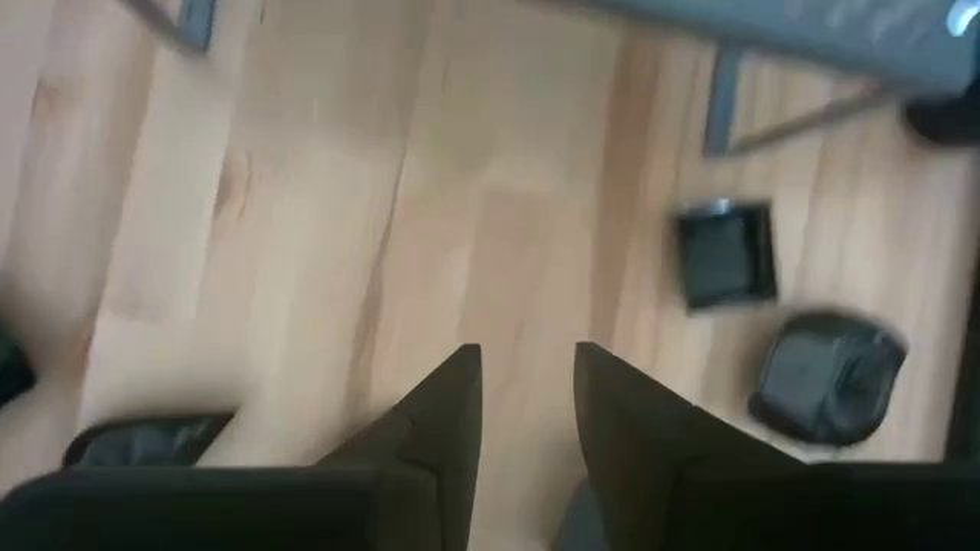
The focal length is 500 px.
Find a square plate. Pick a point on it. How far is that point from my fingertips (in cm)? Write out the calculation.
Where the fingertips would meet: at (534, 363), depth ≈ 10.9 cm
Square plate: at (728, 254), depth ≈ 29.9 cm
Ahead = object depth - fingertip depth = 29.9 - 10.9 = 19.0 cm
Right of the fingertips ≈ 13.6 cm
Down from the fingertips ≈ -3.3 cm
Distance = sqrt(ahead^2 + right^2 + down^2) = sqrt(19.0^2 + 13.6^2 + (-3.3)^2) = 23.6 cm
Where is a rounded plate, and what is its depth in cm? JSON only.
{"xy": [829, 377], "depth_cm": 29.1}
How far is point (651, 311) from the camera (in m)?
0.297
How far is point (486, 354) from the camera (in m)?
0.282
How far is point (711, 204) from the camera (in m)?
0.301
